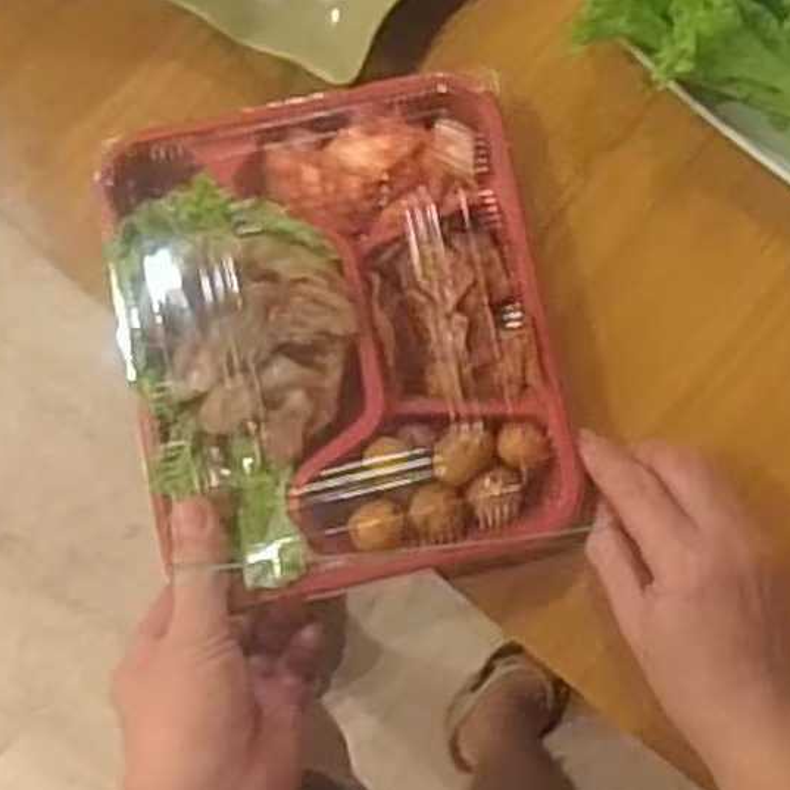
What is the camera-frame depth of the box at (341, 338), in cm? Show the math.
Opposite edges: (287, 99), (395, 578)
Actual size across the line of sight ≈ 22.5 cm
Size in pixels = √((395 − 287)² + (578 − 99)²) = 491 px
Focal length ≈ 1110 px
Depth = focal length × actual size ÷ size in pixels = 1110 × 22.5 ÷ 491 = 50.9 cm
